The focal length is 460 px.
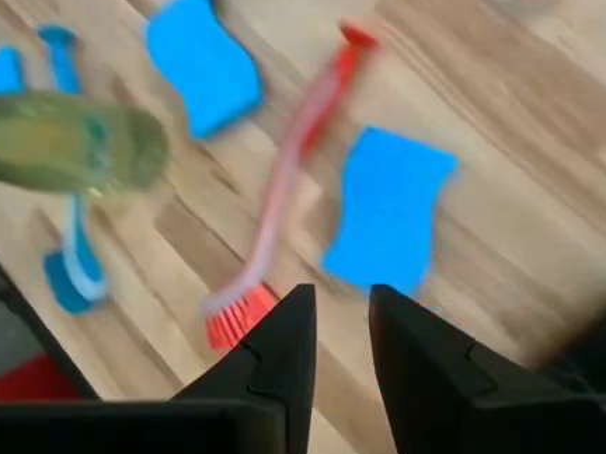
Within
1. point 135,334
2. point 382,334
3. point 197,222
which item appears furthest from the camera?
point 135,334

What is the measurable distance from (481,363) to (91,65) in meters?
0.445

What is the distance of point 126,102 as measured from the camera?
40.5cm

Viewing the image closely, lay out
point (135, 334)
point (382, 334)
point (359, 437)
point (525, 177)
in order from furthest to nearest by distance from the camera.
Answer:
point (135, 334) → point (359, 437) → point (525, 177) → point (382, 334)

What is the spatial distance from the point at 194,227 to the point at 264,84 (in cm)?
13.7

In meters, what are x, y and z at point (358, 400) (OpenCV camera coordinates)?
(0.043, 0.135, 0.356)

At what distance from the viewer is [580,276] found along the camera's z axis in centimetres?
28.3

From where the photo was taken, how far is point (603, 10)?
0.848 ft

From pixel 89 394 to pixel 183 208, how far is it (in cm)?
23.7

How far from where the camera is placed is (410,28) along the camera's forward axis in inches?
12.15

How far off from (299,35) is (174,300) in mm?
251

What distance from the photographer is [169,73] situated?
0.366 metres

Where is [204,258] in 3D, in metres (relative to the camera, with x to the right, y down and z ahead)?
(-0.086, 0.027, 0.398)

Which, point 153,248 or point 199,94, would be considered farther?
point 153,248

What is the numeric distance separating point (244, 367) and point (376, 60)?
11.31 inches

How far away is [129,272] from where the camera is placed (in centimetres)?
43.3

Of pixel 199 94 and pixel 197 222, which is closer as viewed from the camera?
pixel 199 94

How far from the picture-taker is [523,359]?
29.7 centimetres

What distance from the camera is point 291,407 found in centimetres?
6.4

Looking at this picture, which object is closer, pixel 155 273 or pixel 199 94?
pixel 199 94

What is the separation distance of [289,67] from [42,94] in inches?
6.88

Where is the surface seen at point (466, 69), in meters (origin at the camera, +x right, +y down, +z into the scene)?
(0.107, -0.104, 0.297)

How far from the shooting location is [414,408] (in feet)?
0.250
